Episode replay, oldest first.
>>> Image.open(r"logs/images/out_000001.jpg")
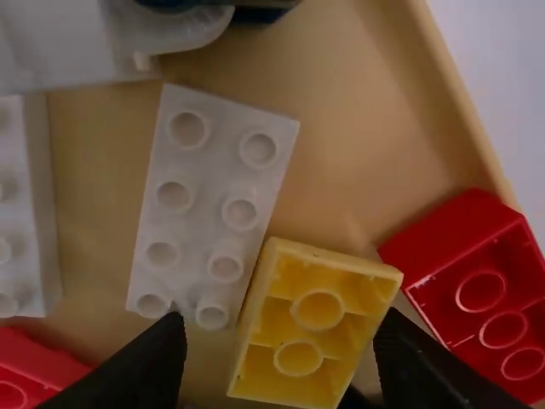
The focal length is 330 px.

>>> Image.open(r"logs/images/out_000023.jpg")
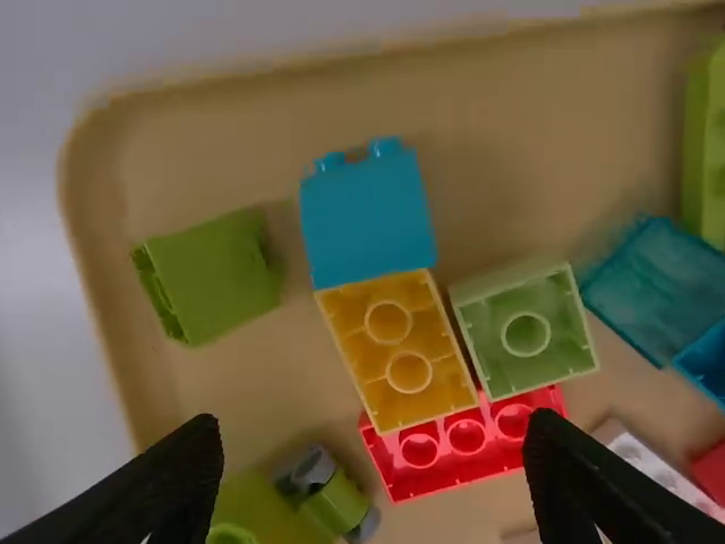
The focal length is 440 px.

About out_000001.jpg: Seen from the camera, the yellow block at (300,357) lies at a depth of 3 inches.
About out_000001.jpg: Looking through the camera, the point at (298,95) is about 3 inches away.
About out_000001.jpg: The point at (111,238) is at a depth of 4 inches.
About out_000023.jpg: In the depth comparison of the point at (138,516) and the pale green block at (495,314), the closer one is the point at (138,516).
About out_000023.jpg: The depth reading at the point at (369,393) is 5 inches.
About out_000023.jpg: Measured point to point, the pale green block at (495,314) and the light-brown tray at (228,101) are 4 inches apart.
